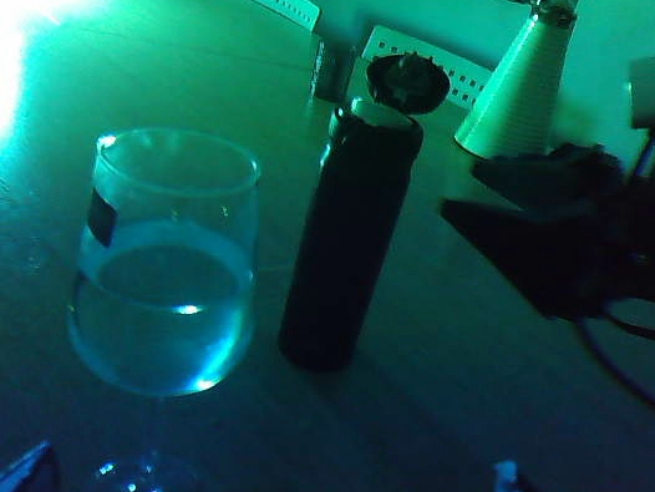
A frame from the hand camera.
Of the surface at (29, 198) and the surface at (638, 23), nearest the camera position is the surface at (29, 198).
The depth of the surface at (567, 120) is 1396 millimetres.
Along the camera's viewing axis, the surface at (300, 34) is 1523 millimetres out.
